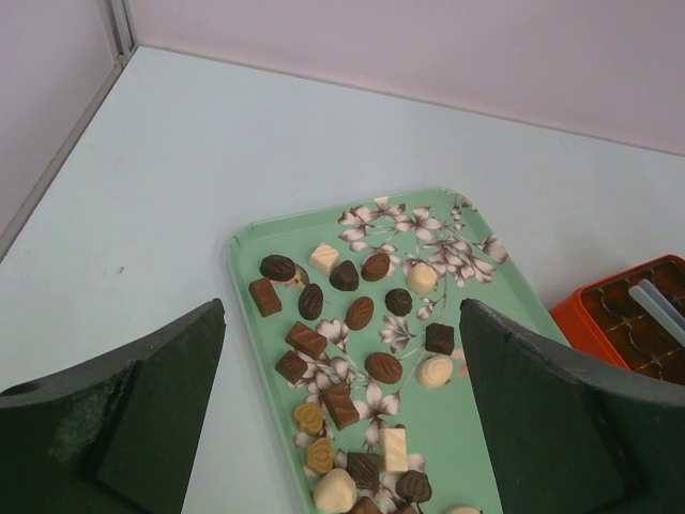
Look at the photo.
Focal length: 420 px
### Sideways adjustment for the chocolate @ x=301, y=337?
That's 1.5 in to the left.

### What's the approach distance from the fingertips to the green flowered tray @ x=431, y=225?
Around 10.8 in forward.

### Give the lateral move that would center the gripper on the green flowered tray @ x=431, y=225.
Should be 4.2 in to the right.

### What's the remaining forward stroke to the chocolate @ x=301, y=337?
4.2 in forward.

